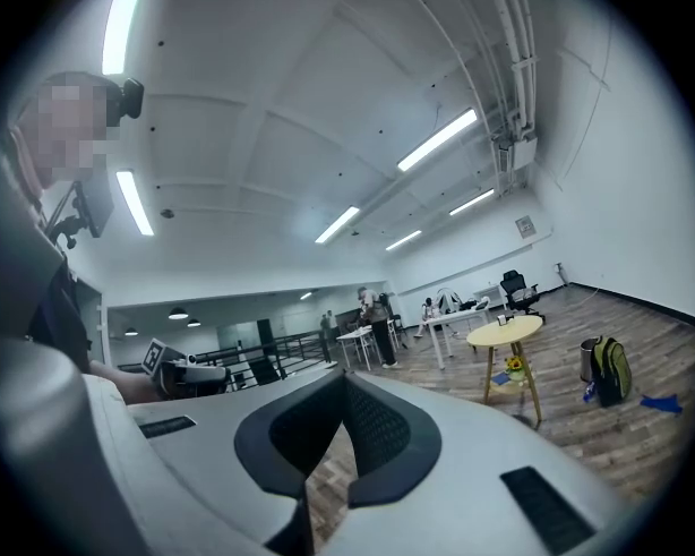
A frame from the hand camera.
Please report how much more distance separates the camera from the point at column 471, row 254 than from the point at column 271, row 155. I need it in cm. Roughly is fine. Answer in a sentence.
The gap is 257 centimeters.
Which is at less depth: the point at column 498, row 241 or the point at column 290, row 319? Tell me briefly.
Should be the point at column 498, row 241.
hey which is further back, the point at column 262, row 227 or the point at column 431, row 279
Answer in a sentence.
The point at column 431, row 279 is the farther one.
